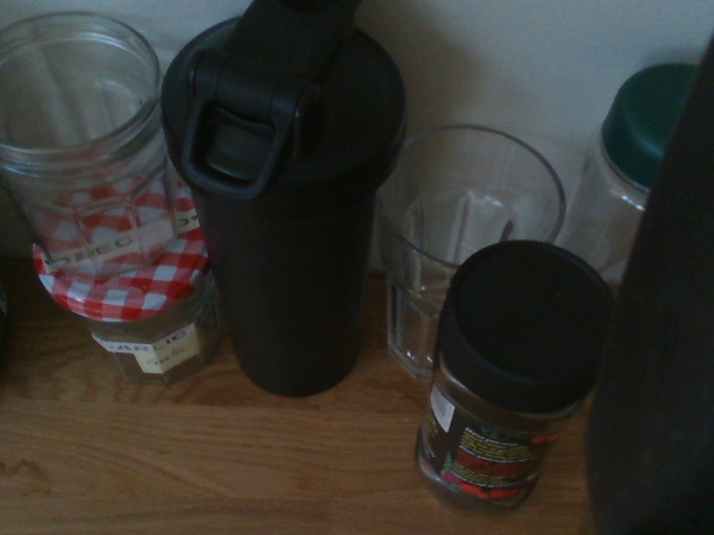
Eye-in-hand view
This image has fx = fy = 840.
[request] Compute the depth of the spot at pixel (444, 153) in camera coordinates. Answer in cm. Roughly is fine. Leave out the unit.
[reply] 42
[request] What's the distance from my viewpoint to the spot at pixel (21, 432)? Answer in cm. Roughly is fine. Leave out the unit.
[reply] 45
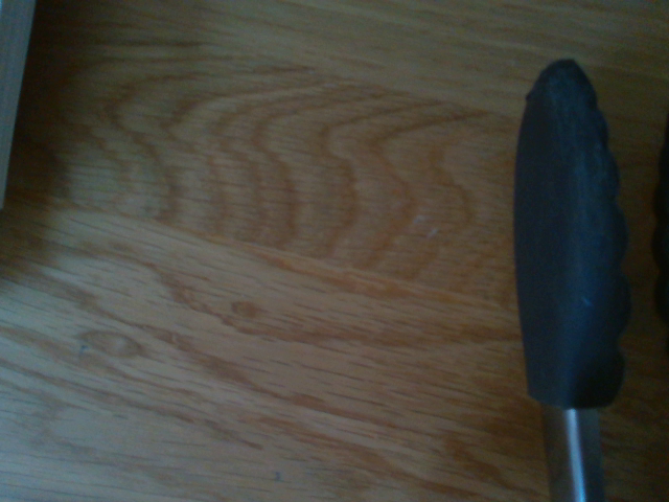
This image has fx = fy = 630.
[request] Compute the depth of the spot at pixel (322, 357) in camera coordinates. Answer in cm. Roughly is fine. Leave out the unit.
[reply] 16
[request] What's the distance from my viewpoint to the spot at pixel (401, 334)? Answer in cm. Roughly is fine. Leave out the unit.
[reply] 16
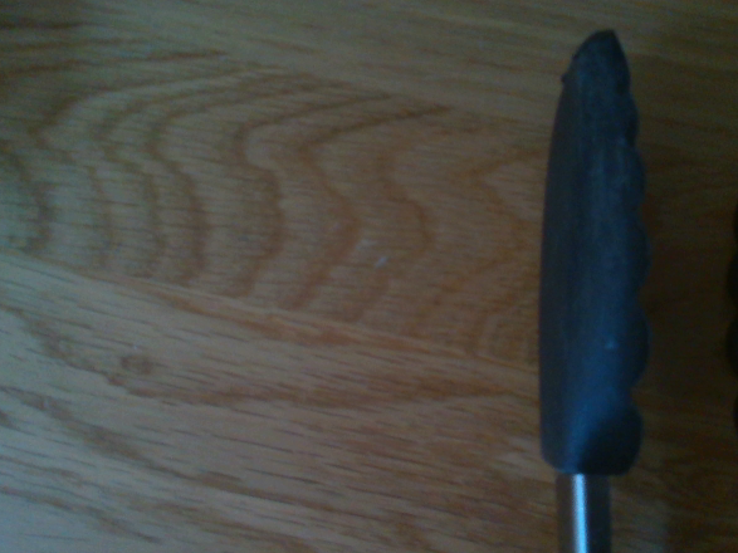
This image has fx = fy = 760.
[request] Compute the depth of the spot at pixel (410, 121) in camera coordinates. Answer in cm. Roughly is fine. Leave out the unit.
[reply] 16
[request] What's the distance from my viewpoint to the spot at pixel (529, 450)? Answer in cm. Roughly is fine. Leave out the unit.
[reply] 15
